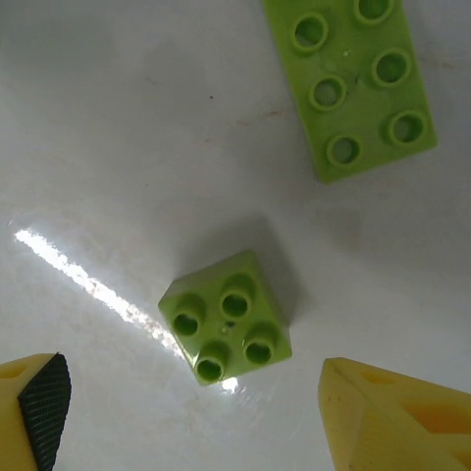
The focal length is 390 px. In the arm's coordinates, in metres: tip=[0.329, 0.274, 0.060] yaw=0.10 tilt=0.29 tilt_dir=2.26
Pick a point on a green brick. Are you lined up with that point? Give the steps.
Green brick: at (344, 49)
Spot straight below the gripper: (205, 328)
Offset right in the image ~ 0.035 m
Offset up in the image ~ 0.079 m
Image right, in the arm's axes = (cos(yaw), sin(yaw)) = (cos(0.10), sin(0.10)) = (0.995, 0.100)
Image up, in the arm's axes = (-sin(yaw), cos(yaw)) = (-0.100, 0.995)
Move = offset right * image right + offset up * image up = 0.035 * (0.995, 0.100) + 0.079 * (-0.100, 0.995) = (0.027, 0.082) m
New position = tip + move = (0.329, 0.274) + (0.027, 0.082) = (0.356, 0.356) m
Length of the move = sqrt(0.027**2 + 0.082**2) = 0.086 m
Lined up (within 0.02 m)? 0.086 >= 0.02, so no
